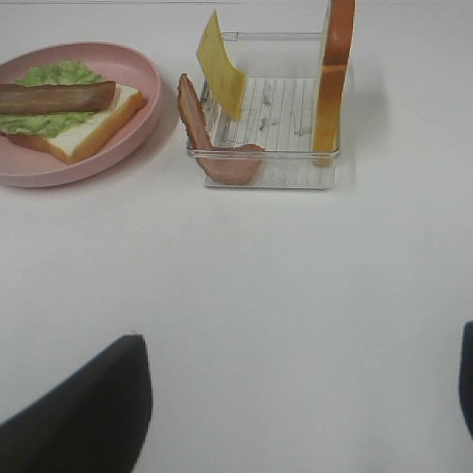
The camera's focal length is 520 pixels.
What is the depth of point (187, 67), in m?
0.591
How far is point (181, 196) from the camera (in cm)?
46.8
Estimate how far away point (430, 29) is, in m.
0.630
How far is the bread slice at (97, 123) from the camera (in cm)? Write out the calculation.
True size ≈ 11.2 cm
Endpoints: (39, 150), (145, 101)
Size in the image = √((145 − 39)² + (150 − 101)²) = 117 px
Depth = focal length × true size / size in the image = 520 × 11.2 / 117 = 49.8 cm
